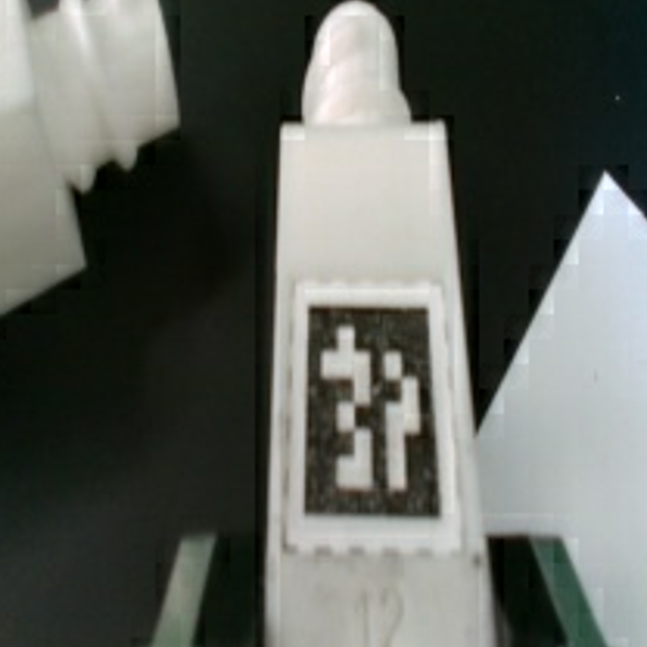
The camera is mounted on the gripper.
Tell me the distance between the camera and pixel (38, 427). In m, please. Digits only.
0.10
Tell me the distance between the camera and pixel (241, 365). In m, please. Digits only.
0.11
Tell me the distance between the camera and pixel (60, 549). In m, please. Digits only.
0.10
Tell me the distance between the camera and pixel (524, 521). In m, please. Digits only.
0.10
Tell me the distance between the camera and pixel (94, 247). In m, please. Digits only.
0.12
Tell me the distance between the camera and pixel (480, 82). In m, please. Digits only.
0.15
depth from camera for pixel (94, 611)
In m, please. Digits only.
0.09
